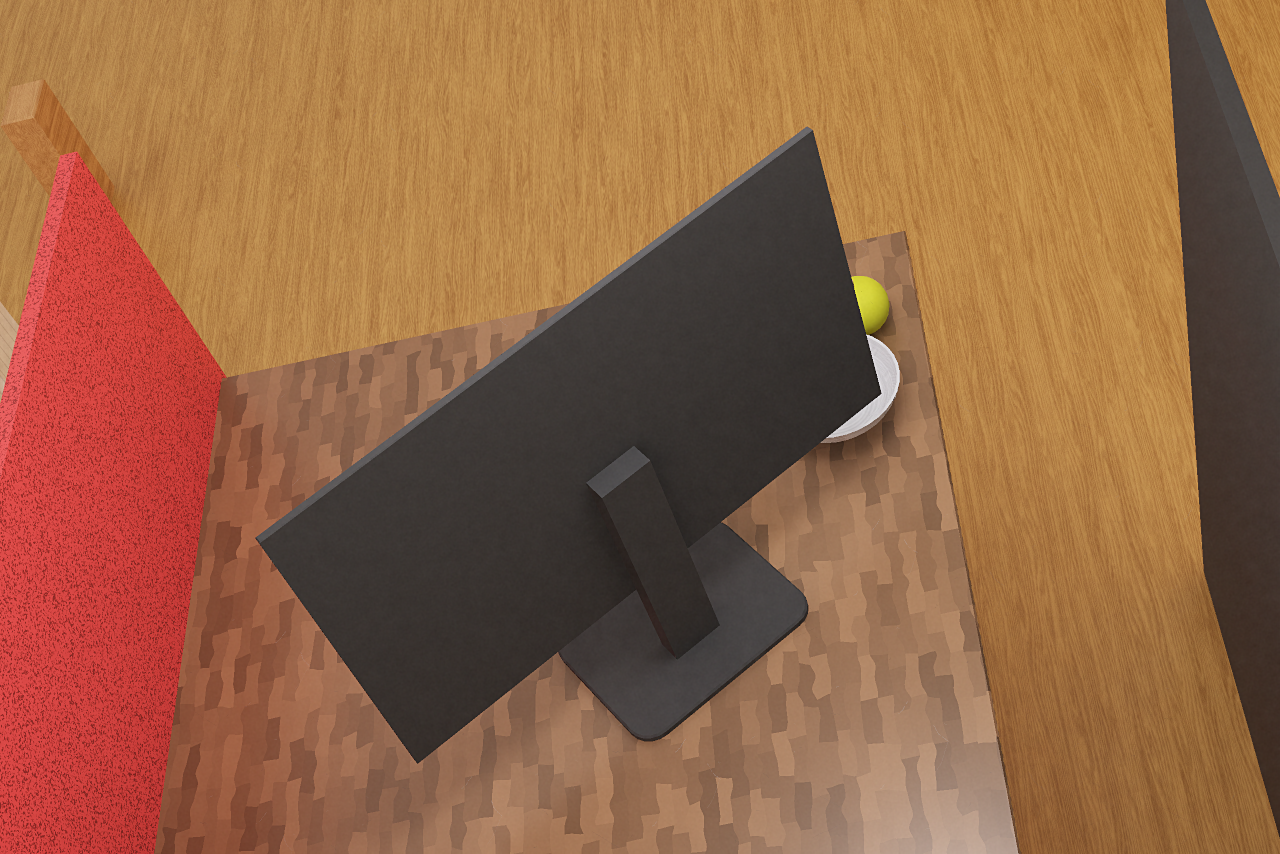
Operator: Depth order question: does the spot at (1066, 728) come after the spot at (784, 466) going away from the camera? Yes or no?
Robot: Yes
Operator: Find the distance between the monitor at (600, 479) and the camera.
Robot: 167 cm
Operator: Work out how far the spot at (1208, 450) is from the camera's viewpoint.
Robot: 235 cm
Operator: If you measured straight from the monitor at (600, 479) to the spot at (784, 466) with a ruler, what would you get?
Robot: 24 cm
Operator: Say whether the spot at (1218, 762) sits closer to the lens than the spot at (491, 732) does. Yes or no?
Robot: No
